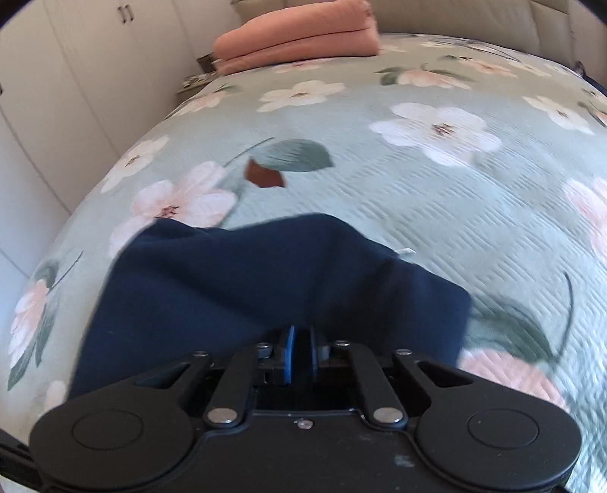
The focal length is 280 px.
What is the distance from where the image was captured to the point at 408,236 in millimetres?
241

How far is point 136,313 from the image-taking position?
0.148m

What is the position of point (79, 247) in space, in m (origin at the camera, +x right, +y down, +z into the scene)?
(-0.394, -0.034, 0.372)

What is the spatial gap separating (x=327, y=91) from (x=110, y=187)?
1.683 feet

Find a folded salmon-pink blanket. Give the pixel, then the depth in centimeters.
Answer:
(299, 38), 74.3 centimeters

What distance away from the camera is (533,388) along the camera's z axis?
0.134 m

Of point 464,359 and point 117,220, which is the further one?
point 117,220

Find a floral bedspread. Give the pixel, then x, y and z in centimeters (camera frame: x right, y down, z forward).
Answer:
(436, 212), at (12.7, -5.3, 25.2)

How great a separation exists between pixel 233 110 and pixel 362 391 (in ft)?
2.162

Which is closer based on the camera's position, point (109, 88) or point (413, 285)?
point (413, 285)

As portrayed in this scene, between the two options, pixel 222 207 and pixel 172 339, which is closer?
pixel 172 339

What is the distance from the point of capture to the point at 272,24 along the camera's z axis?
72.4 centimetres

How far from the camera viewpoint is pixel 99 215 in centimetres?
41.6

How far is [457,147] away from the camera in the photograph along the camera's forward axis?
0.325 meters

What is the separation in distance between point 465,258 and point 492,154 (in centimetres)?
21.2

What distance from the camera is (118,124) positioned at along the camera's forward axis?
1.069 meters

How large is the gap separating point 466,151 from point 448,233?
0.176 metres

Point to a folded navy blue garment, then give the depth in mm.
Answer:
(265, 288), 154 mm

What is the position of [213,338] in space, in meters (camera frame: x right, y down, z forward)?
(-0.051, 0.040, 0.145)

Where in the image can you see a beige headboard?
[531,22]

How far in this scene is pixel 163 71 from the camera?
1240 millimetres
